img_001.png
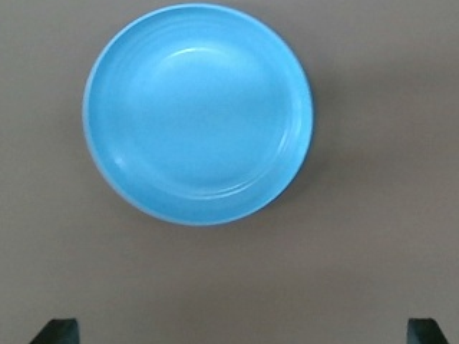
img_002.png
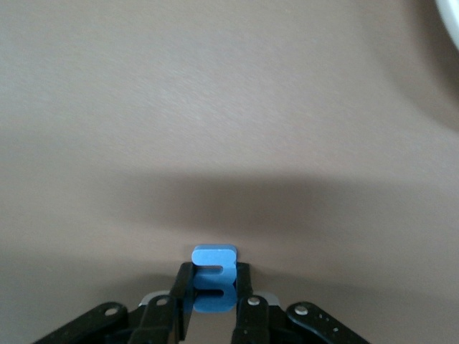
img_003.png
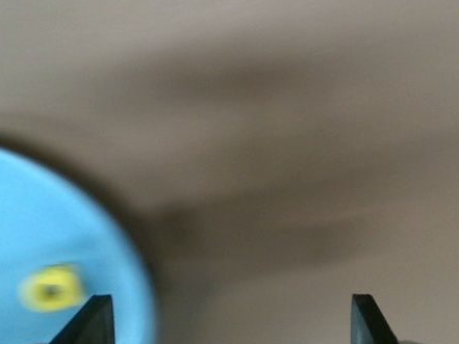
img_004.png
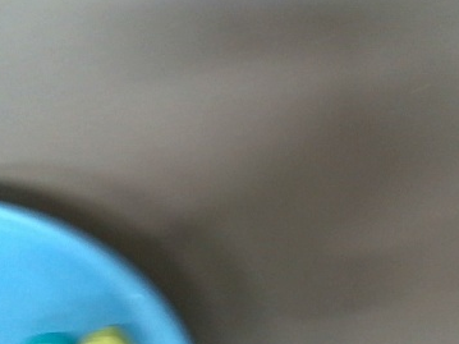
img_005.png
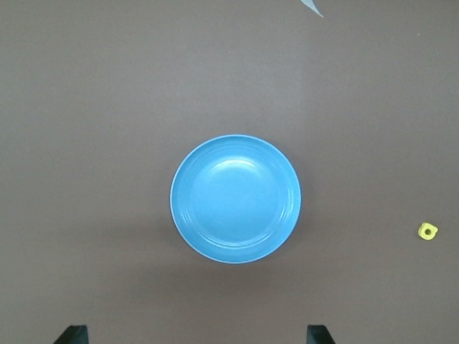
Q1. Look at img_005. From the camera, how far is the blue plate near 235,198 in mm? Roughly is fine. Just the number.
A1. 576

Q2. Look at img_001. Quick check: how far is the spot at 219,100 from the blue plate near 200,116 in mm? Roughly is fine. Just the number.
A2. 23

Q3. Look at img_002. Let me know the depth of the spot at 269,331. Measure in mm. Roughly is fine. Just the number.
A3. 103

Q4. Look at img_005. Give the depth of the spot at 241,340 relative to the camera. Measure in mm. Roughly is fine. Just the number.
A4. 597

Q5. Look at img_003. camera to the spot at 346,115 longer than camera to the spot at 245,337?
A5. no

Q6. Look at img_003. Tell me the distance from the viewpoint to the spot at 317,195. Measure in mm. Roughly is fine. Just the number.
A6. 222

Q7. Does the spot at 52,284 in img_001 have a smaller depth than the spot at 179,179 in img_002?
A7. no

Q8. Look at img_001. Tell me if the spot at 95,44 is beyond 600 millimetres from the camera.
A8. no

